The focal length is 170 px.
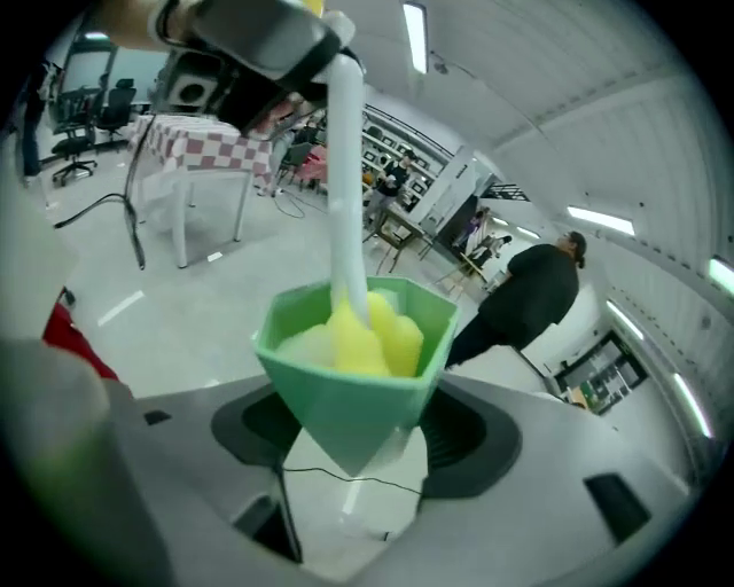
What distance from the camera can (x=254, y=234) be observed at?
4.723ft

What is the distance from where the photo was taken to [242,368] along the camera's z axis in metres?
0.707

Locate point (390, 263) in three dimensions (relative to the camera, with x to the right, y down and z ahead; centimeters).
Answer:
(35.8, -35.1, 249.2)

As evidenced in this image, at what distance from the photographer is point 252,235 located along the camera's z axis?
4.673 feet

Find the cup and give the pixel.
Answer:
[350,368]

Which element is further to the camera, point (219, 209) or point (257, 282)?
point (219, 209)

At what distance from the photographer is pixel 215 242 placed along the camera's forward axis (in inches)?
44.03

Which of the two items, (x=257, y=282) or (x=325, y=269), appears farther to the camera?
(x=325, y=269)

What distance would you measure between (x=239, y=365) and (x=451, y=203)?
619.7 centimetres

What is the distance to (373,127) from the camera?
8.441 feet

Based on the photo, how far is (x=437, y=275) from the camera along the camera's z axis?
10.900ft

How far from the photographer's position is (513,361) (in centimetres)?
261.8

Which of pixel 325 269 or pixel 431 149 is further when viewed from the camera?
pixel 431 149

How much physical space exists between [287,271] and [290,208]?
1.406 meters

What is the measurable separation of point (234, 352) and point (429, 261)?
3.777m

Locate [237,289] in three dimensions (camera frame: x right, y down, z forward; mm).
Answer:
(-845, 17, 988)

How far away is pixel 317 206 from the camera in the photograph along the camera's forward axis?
2.759 m

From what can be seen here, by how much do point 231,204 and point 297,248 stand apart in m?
1.029
